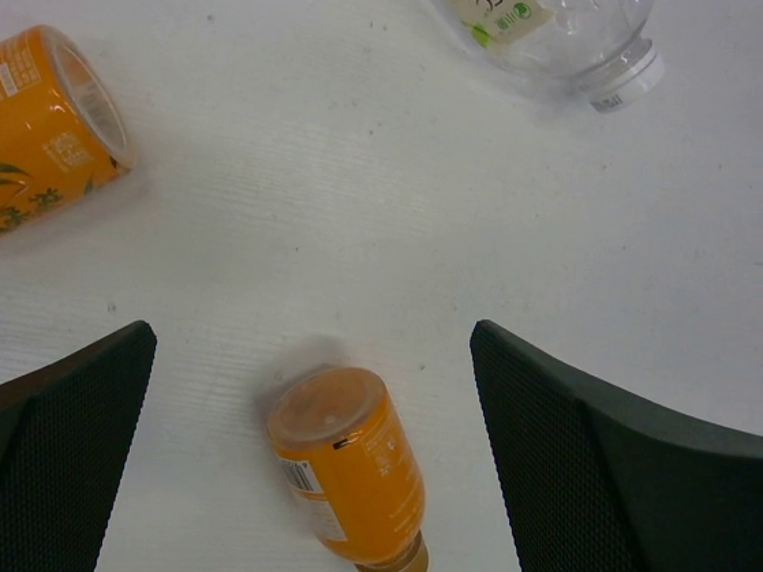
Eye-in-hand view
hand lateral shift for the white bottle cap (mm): 167 right
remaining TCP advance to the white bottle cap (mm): 173
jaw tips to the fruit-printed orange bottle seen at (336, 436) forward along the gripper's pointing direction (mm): 21
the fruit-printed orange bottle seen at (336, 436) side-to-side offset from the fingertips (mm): 9 right
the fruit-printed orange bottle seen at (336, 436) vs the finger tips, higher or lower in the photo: lower
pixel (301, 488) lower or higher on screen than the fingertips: lower
